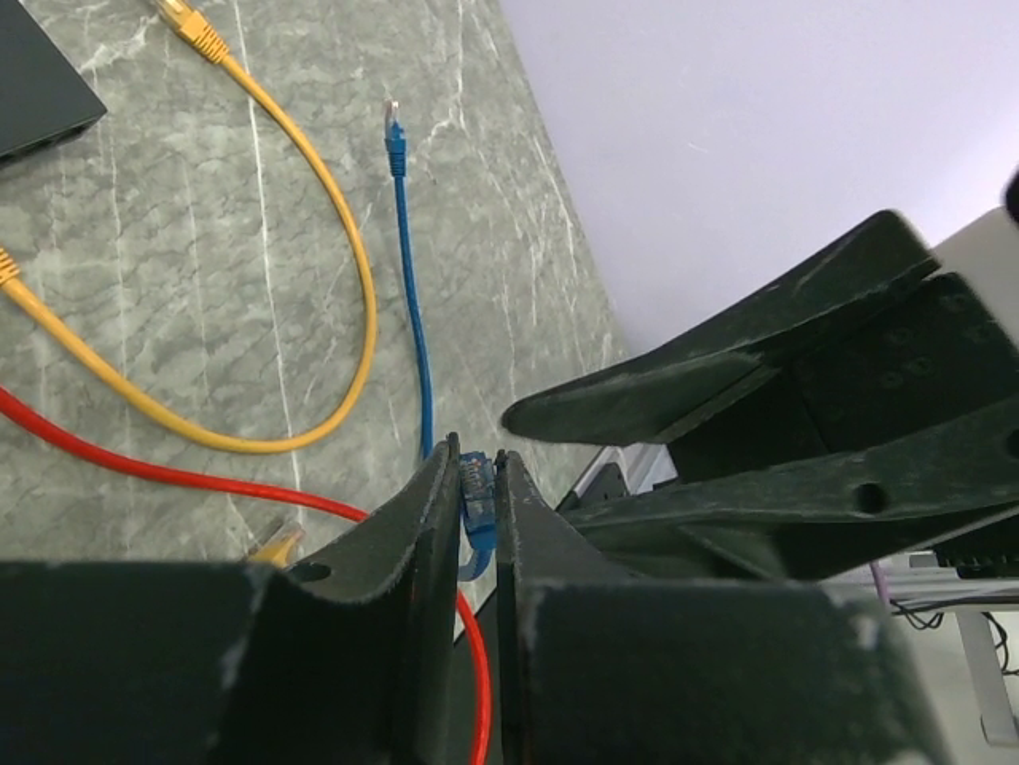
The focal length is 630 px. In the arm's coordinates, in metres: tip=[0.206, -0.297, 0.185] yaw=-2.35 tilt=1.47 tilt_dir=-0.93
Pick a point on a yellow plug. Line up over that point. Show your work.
Yellow plug: pixel (193, 27)
Going straight down, the gripper lands at: (122, 553)
Offset right in the picture ≈ -0.052 m (measured parallel to the ground, though from here the point appears right of the landing spot)
Offset up in the picture ≈ 0.246 m
Picture right, in the arm's axes = (cos(yaw), sin(yaw)) = (cos(-2.35), sin(-2.35)) = (-0.703, -0.711)
Picture up, in the arm's axes = (-sin(yaw), cos(yaw)) = (0.711, -0.703)
Move = offset right × picture right + offset up × picture up = -0.052 × (-0.703, -0.711) + 0.246 × (0.711, -0.703) = (0.211, -0.136) m
Target = tip + move = (0.206, -0.297) + (0.211, -0.136) = (0.417, -0.433) m
Length of the move = √(0.211² + (-0.136)²) = 0.251 m
Lined up already (within 0.02 m)? 0.251 ≥ 0.02, so no
